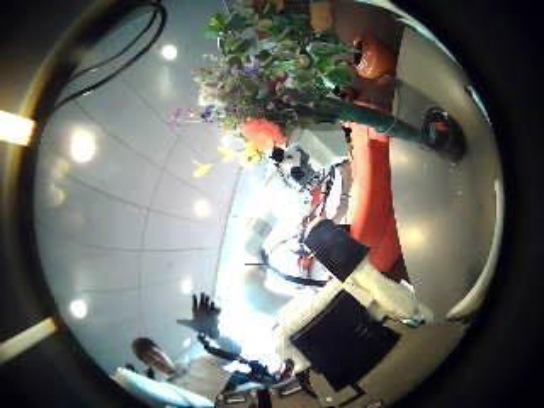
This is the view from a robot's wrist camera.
<question>Nearer to camera: point (199, 192), or point (179, 232)?</question>
<answer>Point (179, 232) is the nearer one.</answer>
<question>I'm wondering how far point (373, 198) is from point (179, 232).</question>
<answer>The distance is about 2.42 m.</answer>
<question>Point (187, 203) vs point (325, 148), which is nearer the lens?</question>
<answer>Point (325, 148) is the nearer one.</answer>
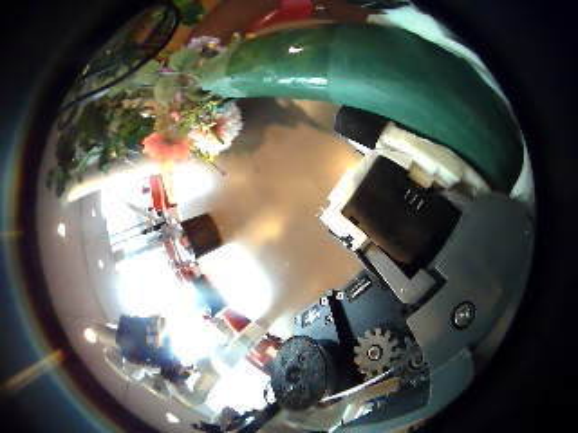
<question>Nearer to camera: point (291, 201), or point (275, 267)?</question>
<answer>Point (291, 201) is the nearer one.</answer>
<question>I'm wondering how far point (223, 248) is from point (284, 219).</question>
<answer>The distance is about 0.26 m.</answer>
<question>Point (326, 235) vs point (261, 197), which is nearer the lens?</question>
<answer>Point (326, 235) is the nearer one.</answer>
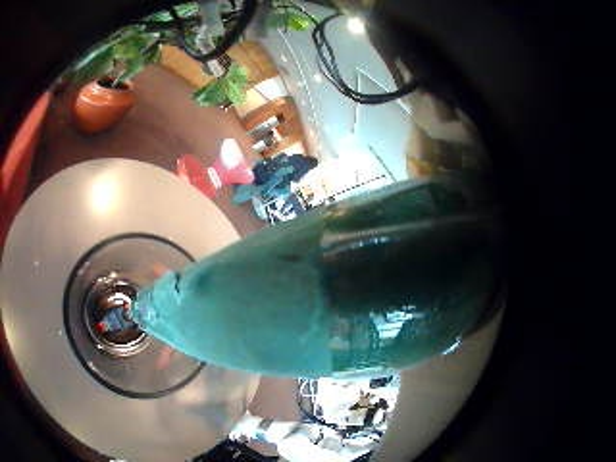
<question>Nearer to camera: point (241, 387), or point (308, 164)?</question>
<answer>Point (241, 387) is the nearer one.</answer>
<question>I'm wondering how far point (316, 131) is from point (308, 164).</question>
<answer>The distance is about 3.88 m.</answer>
<question>Point (201, 247) vs point (364, 160), which is nearer the lens?</question>
<answer>Point (201, 247) is the nearer one.</answer>
